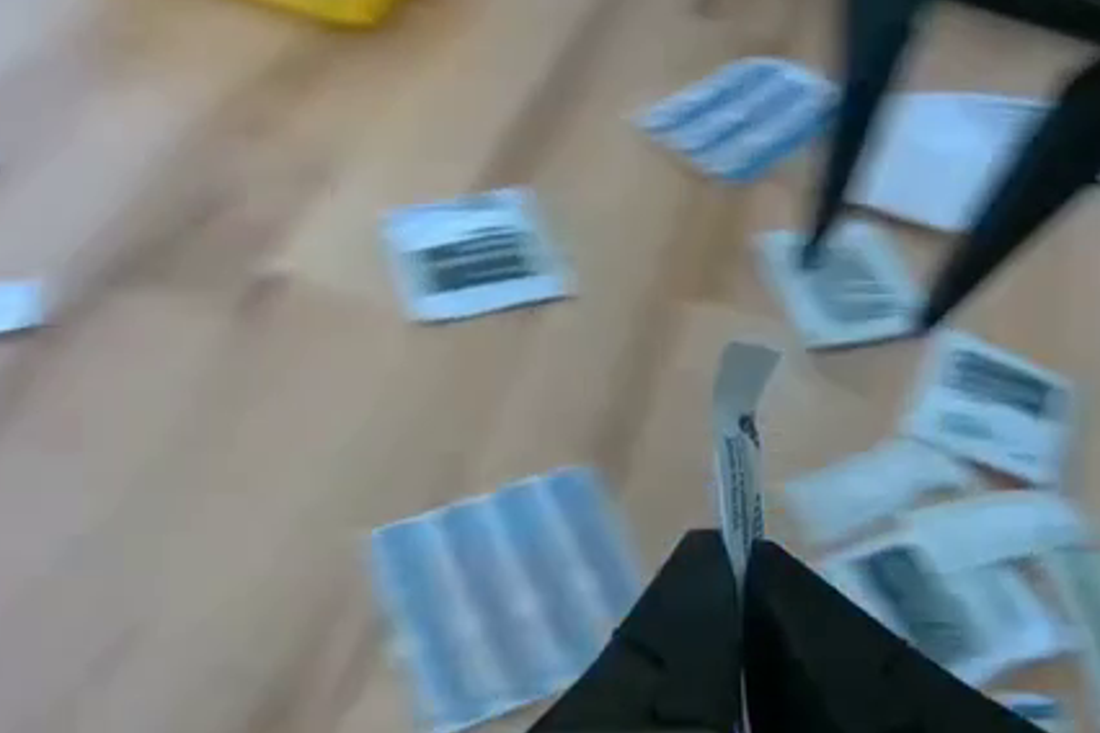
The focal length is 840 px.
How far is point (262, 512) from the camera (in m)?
0.219
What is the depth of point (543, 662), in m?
0.209
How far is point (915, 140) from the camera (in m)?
0.367
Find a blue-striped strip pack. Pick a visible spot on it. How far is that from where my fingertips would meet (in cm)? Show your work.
Where the fingertips would meet: pixel (746, 574), depth ≈ 11.0 cm
Blue-striped strip pack: pixel (502, 571), depth ≈ 22.2 cm
Forward = object depth − fingertip depth = 22.2 − 11.0 = 11.2 cm
Right of the fingertips ≈ -5.4 cm
Down from the fingertips ≈ 1.9 cm
Total distance = √(forward² + right² + down²) = √(11.2² + (-5.4)² + 1.9²) = 12.6 cm
